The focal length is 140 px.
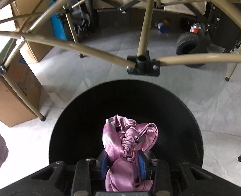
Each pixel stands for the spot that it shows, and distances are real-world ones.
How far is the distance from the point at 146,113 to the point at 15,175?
0.575m

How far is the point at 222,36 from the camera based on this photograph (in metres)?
0.585

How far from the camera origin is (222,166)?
34.9 cm

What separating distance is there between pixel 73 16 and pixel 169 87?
1.958ft

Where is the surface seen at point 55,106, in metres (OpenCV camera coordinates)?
(-0.289, 0.030, 0.581)

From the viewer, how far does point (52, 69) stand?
0.757 m

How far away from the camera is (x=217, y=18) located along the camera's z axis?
41.6cm

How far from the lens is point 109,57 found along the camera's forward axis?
20.0 centimetres

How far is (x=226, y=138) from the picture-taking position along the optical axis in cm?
41.0

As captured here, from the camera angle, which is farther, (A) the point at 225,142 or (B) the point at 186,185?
(A) the point at 225,142

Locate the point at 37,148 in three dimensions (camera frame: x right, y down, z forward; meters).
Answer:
(-0.336, 0.188, 0.465)

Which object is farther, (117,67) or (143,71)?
(117,67)

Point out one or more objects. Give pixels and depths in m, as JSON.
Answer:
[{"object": "round black bin", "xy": [126, 101], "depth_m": 0.276}, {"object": "crumpled shiny purple satin cloth", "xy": [129, 137], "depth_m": 0.140}]

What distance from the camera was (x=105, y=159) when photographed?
113 mm

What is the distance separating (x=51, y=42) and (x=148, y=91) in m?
0.184

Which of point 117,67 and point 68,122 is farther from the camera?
point 117,67

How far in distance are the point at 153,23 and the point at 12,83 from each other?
3.383 feet

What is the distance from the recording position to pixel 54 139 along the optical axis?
18.7cm
